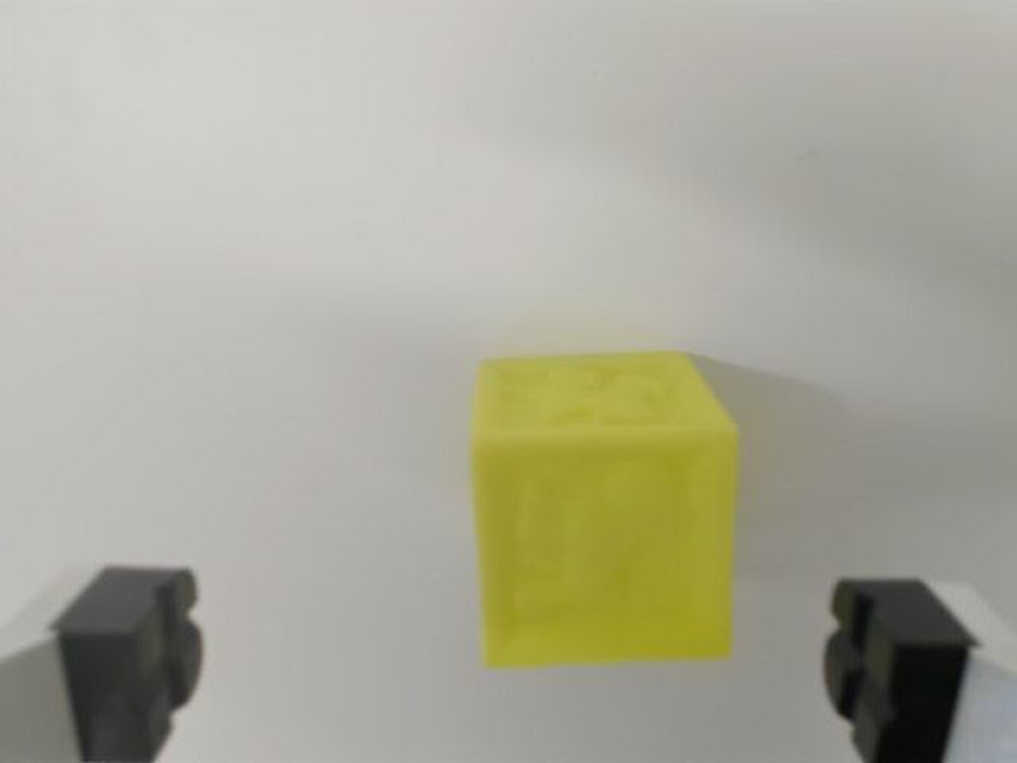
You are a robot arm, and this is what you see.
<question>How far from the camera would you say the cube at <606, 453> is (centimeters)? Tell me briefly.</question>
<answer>Approximately 17cm.</answer>
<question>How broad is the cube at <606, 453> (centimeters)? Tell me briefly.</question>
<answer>Just about 6cm.</answer>
